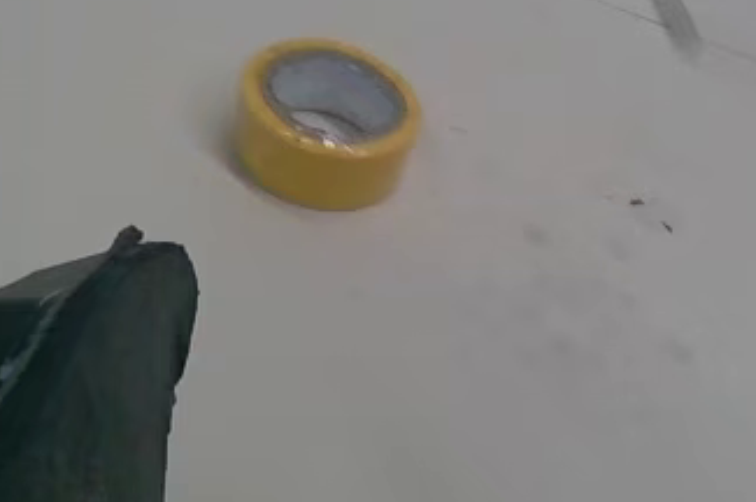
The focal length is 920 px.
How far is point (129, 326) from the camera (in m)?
0.081
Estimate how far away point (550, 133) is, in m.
0.293
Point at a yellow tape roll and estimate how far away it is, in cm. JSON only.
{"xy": [326, 115], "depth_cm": 24.7}
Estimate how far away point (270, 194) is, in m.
0.235
